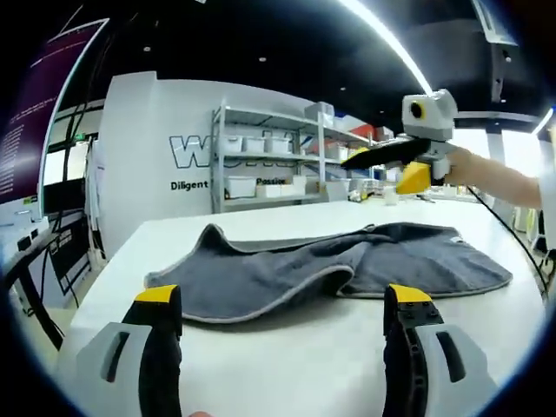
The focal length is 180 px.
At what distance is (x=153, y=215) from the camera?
2.038m

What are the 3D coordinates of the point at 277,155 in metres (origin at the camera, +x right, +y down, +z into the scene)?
(-0.050, -0.667, 2.326)

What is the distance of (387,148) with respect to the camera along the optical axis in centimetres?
20.7

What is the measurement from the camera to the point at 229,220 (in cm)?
75.7

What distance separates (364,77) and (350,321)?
3.417 metres

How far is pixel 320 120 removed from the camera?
2569 mm

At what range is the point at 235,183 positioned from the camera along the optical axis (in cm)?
223.8

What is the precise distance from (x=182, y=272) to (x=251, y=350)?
0.185m

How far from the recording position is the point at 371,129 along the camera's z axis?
4465 millimetres

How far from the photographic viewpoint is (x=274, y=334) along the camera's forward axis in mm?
157

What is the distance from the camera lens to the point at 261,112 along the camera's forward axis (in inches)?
84.15

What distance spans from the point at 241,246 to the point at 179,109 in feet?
8.518

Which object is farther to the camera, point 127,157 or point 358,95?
point 358,95

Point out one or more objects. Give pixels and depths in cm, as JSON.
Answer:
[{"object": "white table", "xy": [287, 347], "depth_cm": 13.6}, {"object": "pale grey hem", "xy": [330, 269], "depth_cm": 17.9}]

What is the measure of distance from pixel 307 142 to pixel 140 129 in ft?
9.188

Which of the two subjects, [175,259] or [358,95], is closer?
[175,259]

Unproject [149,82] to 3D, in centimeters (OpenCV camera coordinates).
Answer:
(-186.9, -178.2, 164.4)

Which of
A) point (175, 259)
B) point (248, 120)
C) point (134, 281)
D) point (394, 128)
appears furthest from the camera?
point (394, 128)
